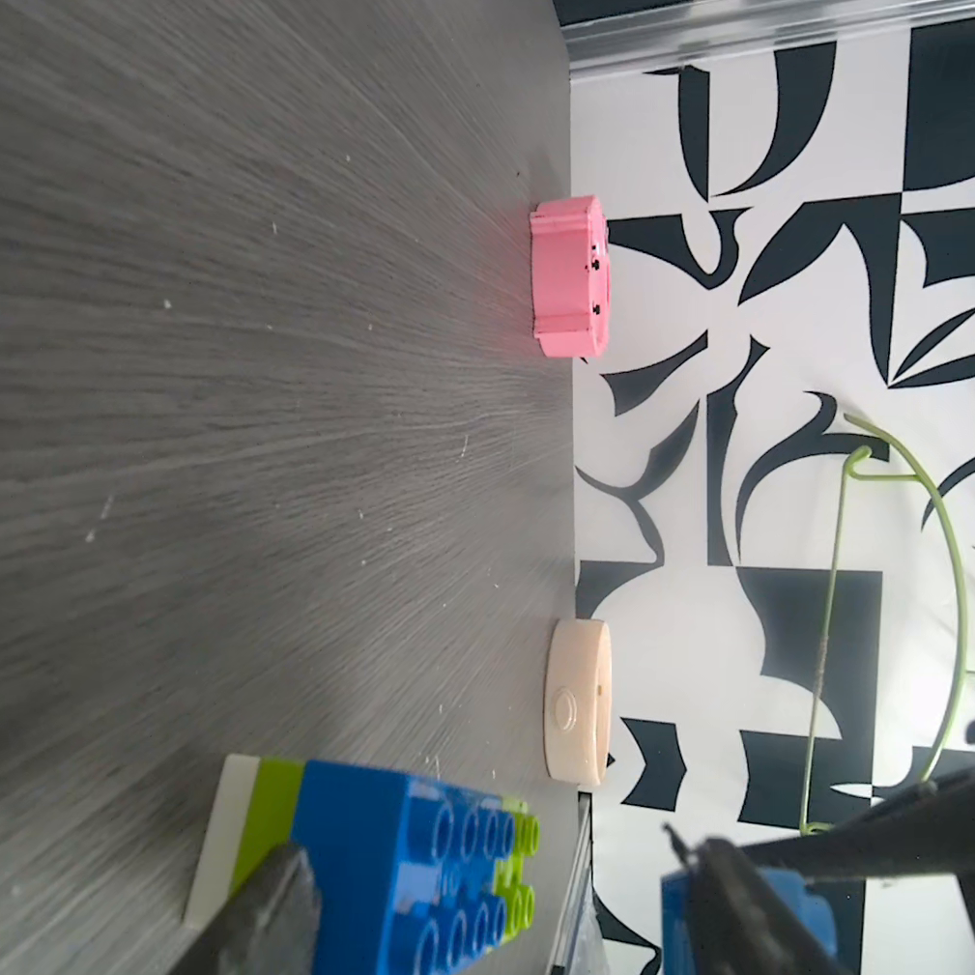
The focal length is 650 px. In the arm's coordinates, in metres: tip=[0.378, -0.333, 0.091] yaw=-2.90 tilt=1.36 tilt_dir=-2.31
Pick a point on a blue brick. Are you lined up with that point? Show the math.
Blue brick: pixel (405, 839)
Going straight down, the gripper lands at: (374, 866)
Error right in the picture ≈ 0.006 m
Error up in the picture ≈ 0.002 m
Picture right, in the arm's axes = (cos(yaw), sin(yaw)) = (cos(-2.90), sin(-2.90)) = (-0.971, -0.239)
Picture up, in the arm's axes = (-sin(yaw), cos(yaw)) = (0.239, -0.971)
Move = error right · picture right + error up · picture up = 0.006 · (-0.971, -0.239) + 0.002 · (0.239, -0.971) = (-0.005, -0.003) m
New position = tip + move = (0.378, -0.333) + (-0.005, -0.003) = (0.373, -0.336) m
Length of the move = √((-0.005)² + (-0.003)²) = 0.006 m
Lined up (within 0.02 m)? 0.006 < 0.02, so yes
